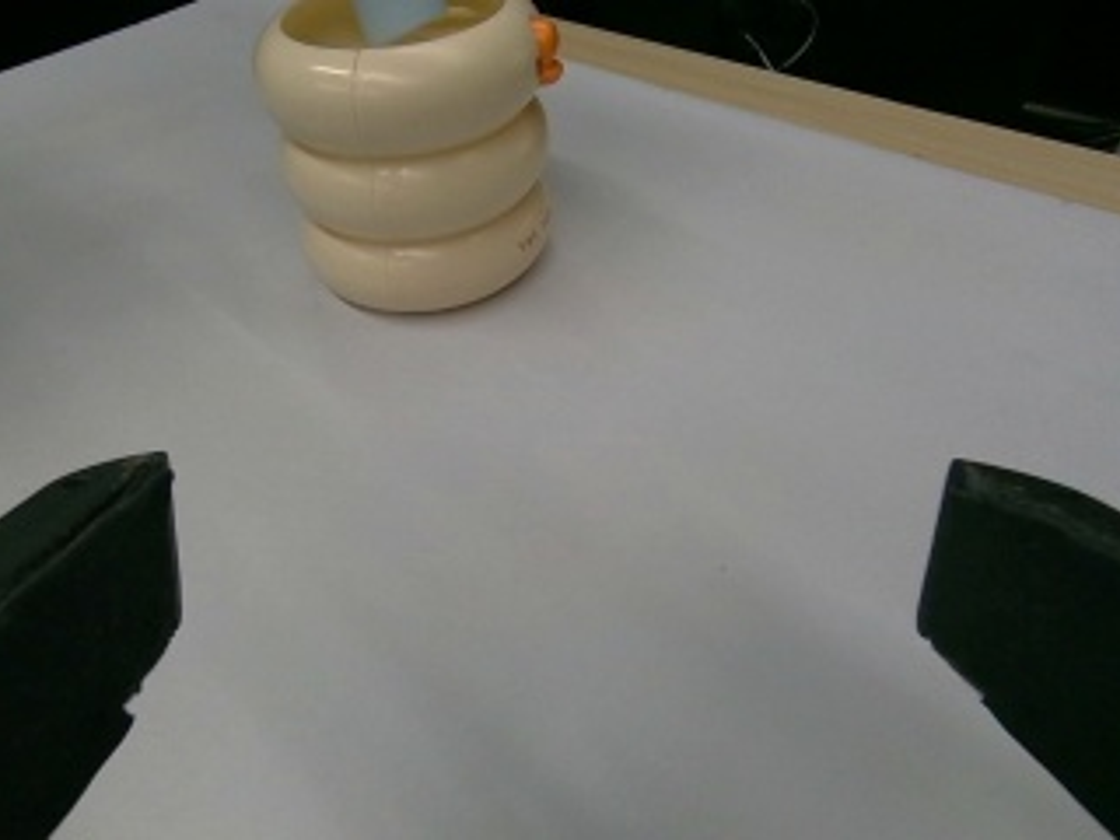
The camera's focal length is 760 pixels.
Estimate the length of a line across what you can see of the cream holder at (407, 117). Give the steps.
Real size ≈ 9.2 cm
Edges: (285, 155), (544, 155)
Apparent size = 544 - 285 = 259 px
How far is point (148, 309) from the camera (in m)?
0.321
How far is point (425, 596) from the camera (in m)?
0.212
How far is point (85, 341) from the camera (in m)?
0.310
